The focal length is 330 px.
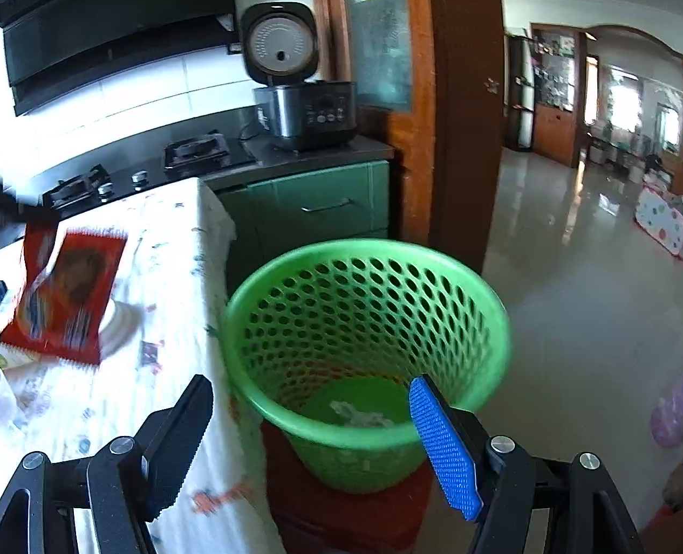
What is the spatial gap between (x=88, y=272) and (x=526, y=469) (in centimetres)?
25.4

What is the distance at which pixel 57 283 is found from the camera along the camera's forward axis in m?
0.163

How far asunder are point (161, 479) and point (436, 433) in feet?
0.257

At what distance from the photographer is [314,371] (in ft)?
1.523

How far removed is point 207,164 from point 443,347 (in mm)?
756

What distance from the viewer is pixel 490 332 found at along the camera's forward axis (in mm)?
291

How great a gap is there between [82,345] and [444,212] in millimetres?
880

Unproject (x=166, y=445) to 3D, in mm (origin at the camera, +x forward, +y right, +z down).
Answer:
(68, -44, 43)

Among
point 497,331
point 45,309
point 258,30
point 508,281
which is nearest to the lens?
point 45,309

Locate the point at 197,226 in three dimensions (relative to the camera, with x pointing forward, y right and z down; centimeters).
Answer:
(44.5, -20.6, -7.6)

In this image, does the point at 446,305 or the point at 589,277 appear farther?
the point at 589,277

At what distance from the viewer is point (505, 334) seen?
0.873ft

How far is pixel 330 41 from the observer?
1.010 m

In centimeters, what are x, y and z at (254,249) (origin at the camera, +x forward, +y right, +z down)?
(84.2, -22.5, -7.2)

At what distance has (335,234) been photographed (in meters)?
0.920

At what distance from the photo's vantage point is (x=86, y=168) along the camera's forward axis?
0.925 meters

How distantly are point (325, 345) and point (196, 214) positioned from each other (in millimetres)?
285

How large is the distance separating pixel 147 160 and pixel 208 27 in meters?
0.545

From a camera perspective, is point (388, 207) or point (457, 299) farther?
point (388, 207)

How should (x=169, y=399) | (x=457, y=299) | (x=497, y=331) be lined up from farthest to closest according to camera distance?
(x=457, y=299), (x=497, y=331), (x=169, y=399)

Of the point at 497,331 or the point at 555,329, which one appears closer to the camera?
the point at 497,331

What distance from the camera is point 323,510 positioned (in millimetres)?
349

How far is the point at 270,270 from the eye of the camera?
0.362 metres
